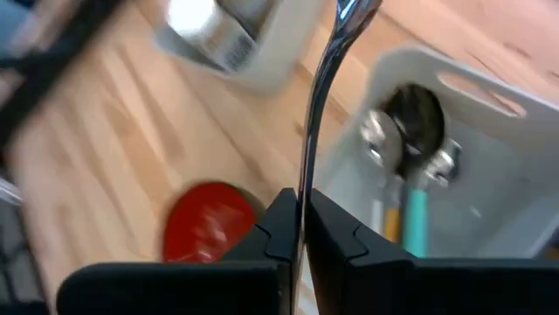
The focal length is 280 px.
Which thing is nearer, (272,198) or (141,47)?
(272,198)

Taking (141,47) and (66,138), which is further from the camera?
(66,138)

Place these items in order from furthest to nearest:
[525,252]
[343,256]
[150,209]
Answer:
[150,209] > [525,252] > [343,256]

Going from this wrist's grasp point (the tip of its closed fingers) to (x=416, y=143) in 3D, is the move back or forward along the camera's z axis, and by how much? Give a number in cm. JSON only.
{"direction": "forward", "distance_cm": 12.7}

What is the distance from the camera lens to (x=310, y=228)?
8.9 centimetres

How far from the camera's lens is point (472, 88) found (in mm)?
236

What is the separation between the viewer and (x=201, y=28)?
0.783 ft

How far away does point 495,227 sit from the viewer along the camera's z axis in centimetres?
22.2

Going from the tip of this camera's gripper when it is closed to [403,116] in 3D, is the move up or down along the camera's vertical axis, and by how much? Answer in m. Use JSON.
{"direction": "up", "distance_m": 0.051}

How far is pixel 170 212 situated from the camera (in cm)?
28.2

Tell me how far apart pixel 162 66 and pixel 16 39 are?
0.408 meters

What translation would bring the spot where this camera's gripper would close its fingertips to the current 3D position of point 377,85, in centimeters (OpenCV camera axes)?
(6.9, -7.5, 11.7)

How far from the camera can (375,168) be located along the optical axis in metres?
0.267

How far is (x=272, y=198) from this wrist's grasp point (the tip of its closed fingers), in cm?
20.0

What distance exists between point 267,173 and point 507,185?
0.701ft

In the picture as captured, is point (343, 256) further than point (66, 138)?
No

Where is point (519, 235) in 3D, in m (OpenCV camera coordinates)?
(0.183, 0.060, 0.213)

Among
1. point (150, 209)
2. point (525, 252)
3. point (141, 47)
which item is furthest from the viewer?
point (141, 47)

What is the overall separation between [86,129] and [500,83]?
1.715 ft

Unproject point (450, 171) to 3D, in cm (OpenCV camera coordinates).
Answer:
(14.7, 1.3, 24.2)

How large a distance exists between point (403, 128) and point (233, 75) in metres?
0.153

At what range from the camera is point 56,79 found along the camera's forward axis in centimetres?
48.4

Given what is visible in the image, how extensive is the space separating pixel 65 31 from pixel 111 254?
374mm

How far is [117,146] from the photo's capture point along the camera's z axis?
1.354 feet

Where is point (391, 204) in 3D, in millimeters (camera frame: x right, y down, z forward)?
(100, 42, 250)

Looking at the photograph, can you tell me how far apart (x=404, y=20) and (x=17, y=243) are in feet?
2.129

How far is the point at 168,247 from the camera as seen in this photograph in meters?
0.279
